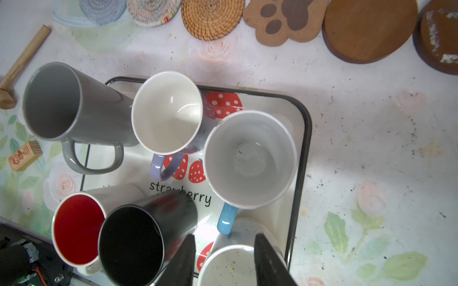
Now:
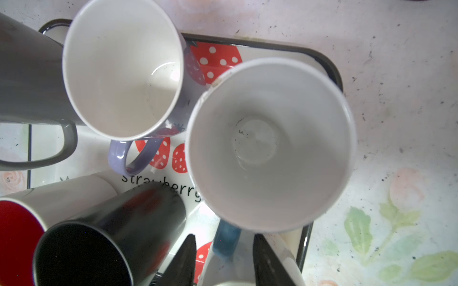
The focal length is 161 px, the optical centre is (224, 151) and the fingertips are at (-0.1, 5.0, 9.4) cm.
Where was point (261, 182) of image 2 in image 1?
[253, 186]
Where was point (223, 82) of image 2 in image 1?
[225, 121]
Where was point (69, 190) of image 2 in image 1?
[109, 194]
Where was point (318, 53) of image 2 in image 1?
[293, 98]
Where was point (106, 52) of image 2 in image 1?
[154, 100]
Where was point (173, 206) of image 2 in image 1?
[187, 209]
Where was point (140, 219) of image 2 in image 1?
[162, 216]
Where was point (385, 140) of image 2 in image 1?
[350, 159]
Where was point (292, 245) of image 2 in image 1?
[281, 243]
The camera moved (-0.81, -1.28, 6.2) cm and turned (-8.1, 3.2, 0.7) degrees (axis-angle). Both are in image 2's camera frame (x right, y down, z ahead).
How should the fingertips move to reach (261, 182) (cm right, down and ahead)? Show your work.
In image 1: (253, 186)
Lens distortion: small, but non-square pixels can throw off triangulation
Estimated depth ≈ 13.6 cm
Right of the camera = (x - centre x) · depth / focal length = (261 - 224) · 13.6 / 161 = 3.1 cm
Down from the camera = (y - centre y) · depth / focal length = (182 - 151) · 13.6 / 161 = 2.6 cm
Offset = (right, down, depth) - fingertips = (3.1, 2.6, 13.6) - (-0.1, 5.0, 9.4) = (3.2, -2.4, 4.2) cm
Would the fingertips close on that exact spot? no
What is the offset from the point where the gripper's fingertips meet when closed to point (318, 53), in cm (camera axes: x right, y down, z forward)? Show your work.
In image 1: (293, 98)
Lens distortion: small
Without the rotation = (293, 98) rotated by (8.1, -3.2, -0.7) degrees = (285, 72)
Disparity in x = 285 - 318 = -33 px
Pixels from centre = 285 - 224 = 61 px
Depth = (focal length · move right - pixels from centre · move ahead) / disparity = (161 · (-0.81) - 61 · 6.2) / (-33) = (-130.41 - 378.2) / (-33) = -508.61 / (-33) = 15.4 cm
Right of the camera ≈ 9.1 cm
Down from the camera ≈ -8.9 cm
Offset = (right, down, depth) - fingertips = (9.1, -8.9, 15.4) - (-0.1, 5.0, 9.4) = (9.2, -13.9, 6.0) cm
Would the fingertips close on that exact spot? no
